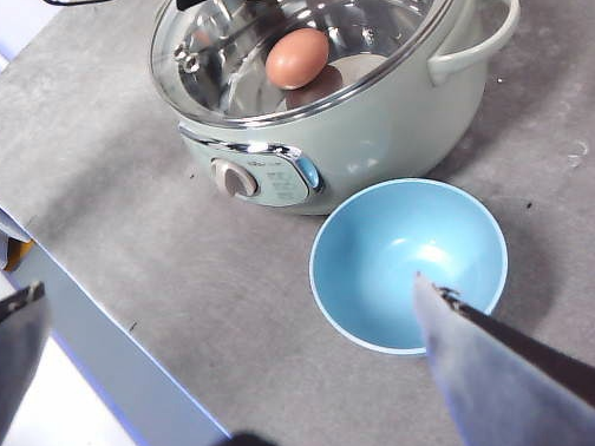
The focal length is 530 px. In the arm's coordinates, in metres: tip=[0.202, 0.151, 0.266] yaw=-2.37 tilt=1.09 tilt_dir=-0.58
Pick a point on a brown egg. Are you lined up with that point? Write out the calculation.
Brown egg: pixel (298, 58)
Going straight down, the gripper lands: below the picture
Error right in the picture ≈ -0.010 m
Error up in the picture ≈ 0.296 m
Picture right, in the arm's axes = (cos(yaw), sin(yaw)) = (cos(-2.37), sin(-2.37)) = (-0.717, -0.697)
Picture up, in the arm's axes = (-sin(yaw), cos(yaw)) = (0.697, -0.717)
Move = error right · picture right + error up · picture up = -0.010 · (-0.717, -0.697) + 0.296 · (0.697, -0.717) = (0.213, -0.205) m
Goal = tip + move = (0.202, 0.151) + (0.213, -0.205) = (0.415, -0.054) m
Distance to move = √(0.213² + (-0.205)²) = 0.296 m
Lined up (within 0.02 m)? 0.296 ≥ 0.02, so no
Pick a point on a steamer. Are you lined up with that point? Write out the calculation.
Steamer: pixel (368, 149)
Going straight down, the gripper lands: below the picture
Error right in the picture ≈ 0.031 m
Error up in the picture ≈ 0.182 m
Picture right, in the arm's axes = (cos(yaw), sin(yaw)) = (cos(-2.37), sin(-2.37)) = (-0.717, -0.697)
Picture up, in the arm's axes = (-sin(yaw), cos(yaw)) = (0.697, -0.717)
Move = error right · picture right + error up · picture up = 0.031 · (-0.717, -0.697) + 0.182 · (0.697, -0.717) = (0.105, -0.152) m
Goal = tip + move = (0.202, 0.151) + (0.105, -0.152) = (0.307, -0.001) m
Distance to move = √(0.105² + (-0.152)²) = 0.185 m
Lined up (within 0.02 m)? 0.185 ≥ 0.02, so no
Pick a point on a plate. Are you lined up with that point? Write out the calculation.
Plate: pixel (329, 267)
Going straight down, the gripper lands: below the picture
Error right in the picture ≈ -0.016 m
Error up in the picture ≈ 0.133 m
Picture right, in the arm's axes = (cos(yaw), sin(yaw)) = (cos(-2.37), sin(-2.37)) = (-0.717, -0.697)
Picture up, in the arm's axes = (-sin(yaw), cos(yaw)) = (0.697, -0.717)
Move = error right · picture right + error up · picture up = -0.016 · (-0.717, -0.697) + 0.133 · (0.697, -0.717) = (0.104, -0.084) m
Goal = tip + move = (0.202, 0.151) + (0.104, -0.084) = (0.306, 0.067) m
Distance to move = √(0.104² + (-0.084)²) = 0.134 m
Lined up (within 0.02 m)? 0.134 ≥ 0.02, so no
